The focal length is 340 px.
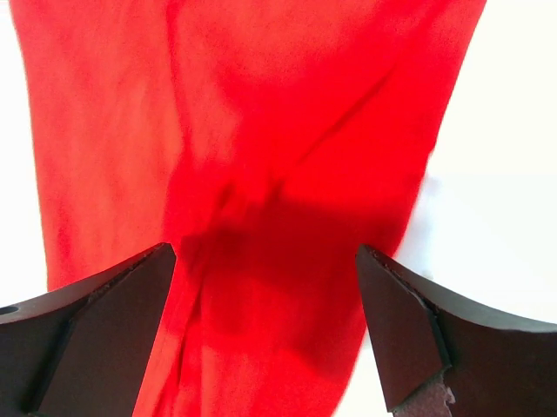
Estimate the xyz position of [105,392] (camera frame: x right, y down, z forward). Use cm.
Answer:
(-4.7, 4.9, 9.2)

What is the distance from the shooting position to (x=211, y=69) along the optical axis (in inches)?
5.88

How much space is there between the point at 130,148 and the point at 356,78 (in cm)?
11.5

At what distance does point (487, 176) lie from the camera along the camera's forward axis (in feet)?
0.454

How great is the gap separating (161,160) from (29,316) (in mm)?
111

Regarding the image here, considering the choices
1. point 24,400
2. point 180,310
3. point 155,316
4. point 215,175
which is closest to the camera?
point 24,400

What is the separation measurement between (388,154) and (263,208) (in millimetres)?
61

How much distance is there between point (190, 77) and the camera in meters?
0.153

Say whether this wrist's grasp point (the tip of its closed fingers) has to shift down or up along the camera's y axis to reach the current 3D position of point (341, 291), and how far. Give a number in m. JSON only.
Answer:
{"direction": "down", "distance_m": 0.021}

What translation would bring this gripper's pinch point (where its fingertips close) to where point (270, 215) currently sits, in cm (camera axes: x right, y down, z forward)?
(0.2, -1.6, 1.3)

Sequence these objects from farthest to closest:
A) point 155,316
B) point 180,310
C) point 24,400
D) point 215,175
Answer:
point 180,310, point 215,175, point 155,316, point 24,400

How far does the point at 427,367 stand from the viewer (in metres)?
0.081

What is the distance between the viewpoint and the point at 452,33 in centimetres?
12.5

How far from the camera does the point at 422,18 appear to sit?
12.5 cm

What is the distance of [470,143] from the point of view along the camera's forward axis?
0.137 metres

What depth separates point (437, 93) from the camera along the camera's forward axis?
0.132m

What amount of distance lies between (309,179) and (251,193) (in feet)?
0.091

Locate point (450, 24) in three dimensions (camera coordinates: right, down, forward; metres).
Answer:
(0.063, -0.070, 0.124)

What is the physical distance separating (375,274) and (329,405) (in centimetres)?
10.2

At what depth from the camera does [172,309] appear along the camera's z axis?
0.190m

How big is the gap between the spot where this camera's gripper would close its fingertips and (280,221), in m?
0.020

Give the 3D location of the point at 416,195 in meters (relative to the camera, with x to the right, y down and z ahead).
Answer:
(0.059, -0.008, 0.146)

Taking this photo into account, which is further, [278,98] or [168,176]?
[168,176]

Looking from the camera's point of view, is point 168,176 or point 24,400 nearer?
point 24,400

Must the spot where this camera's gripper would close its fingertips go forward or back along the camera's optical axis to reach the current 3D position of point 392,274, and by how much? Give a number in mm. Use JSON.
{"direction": "back", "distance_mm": 43}

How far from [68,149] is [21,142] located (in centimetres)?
4.0

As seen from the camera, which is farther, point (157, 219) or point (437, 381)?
point (157, 219)
